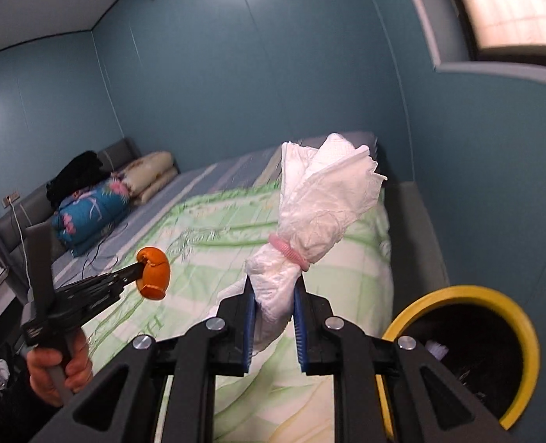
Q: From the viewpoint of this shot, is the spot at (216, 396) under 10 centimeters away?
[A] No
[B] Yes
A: A
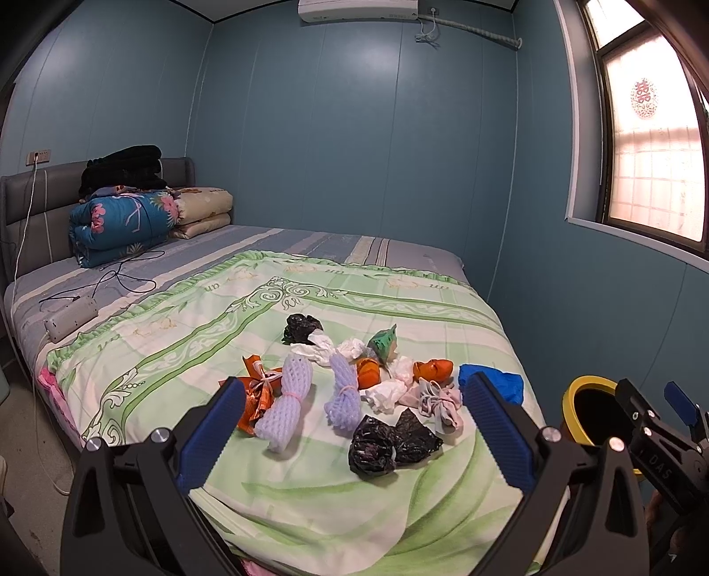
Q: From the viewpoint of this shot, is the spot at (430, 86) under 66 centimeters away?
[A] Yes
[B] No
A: B
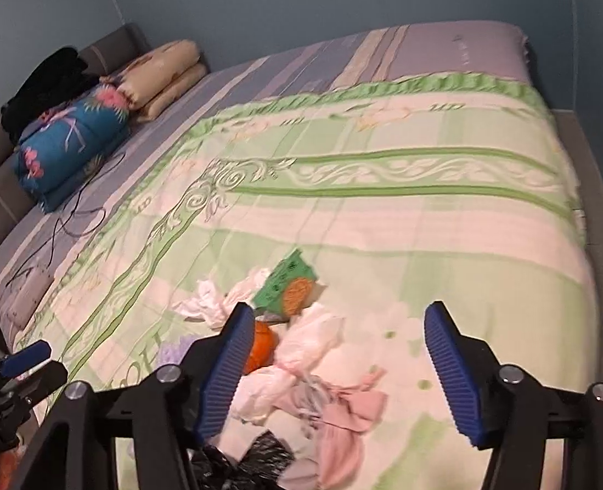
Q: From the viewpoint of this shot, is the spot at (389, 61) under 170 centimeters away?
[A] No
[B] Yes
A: B
